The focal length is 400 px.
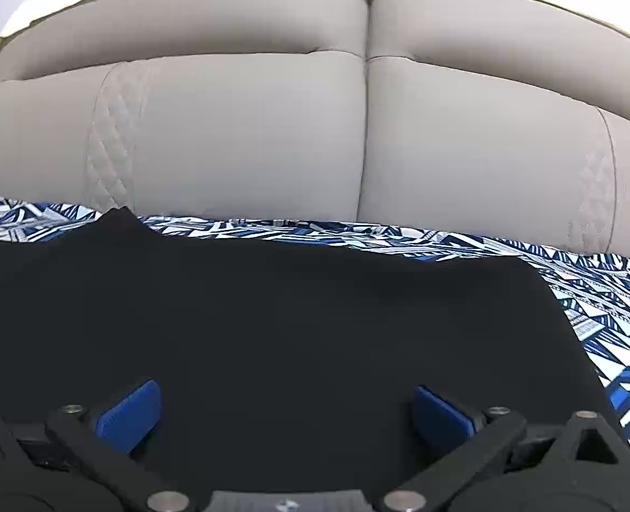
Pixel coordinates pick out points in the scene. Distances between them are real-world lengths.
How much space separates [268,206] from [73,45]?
0.43m

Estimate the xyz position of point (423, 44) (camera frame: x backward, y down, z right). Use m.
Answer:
(-0.510, -0.300, 0.156)

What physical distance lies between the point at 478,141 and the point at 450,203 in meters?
0.09

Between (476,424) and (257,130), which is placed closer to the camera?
(476,424)

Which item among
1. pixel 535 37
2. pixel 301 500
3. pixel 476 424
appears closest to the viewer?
pixel 301 500

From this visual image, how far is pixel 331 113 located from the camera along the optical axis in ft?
1.64

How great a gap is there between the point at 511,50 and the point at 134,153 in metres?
0.55

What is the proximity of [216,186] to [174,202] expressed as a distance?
0.06m

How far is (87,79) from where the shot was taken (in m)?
0.50

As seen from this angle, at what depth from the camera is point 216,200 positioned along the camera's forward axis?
0.50m

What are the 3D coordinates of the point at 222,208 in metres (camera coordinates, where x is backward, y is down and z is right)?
(-0.501, -0.060, -0.116)

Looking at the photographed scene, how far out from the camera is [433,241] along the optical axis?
1.411 feet

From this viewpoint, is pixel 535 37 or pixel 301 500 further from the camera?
pixel 535 37

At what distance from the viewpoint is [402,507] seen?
0.05m

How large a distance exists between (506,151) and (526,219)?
91 millimetres

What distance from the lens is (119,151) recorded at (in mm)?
489

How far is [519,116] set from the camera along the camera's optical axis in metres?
0.48

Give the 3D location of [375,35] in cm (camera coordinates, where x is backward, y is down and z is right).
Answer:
(-52.8, -32.1, 9.2)

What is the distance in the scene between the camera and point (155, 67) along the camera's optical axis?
1.643 ft

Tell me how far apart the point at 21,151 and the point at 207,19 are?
0.35m

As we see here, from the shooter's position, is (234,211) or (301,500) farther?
(234,211)

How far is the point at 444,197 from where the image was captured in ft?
1.62

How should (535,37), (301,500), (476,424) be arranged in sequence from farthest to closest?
(535,37), (476,424), (301,500)
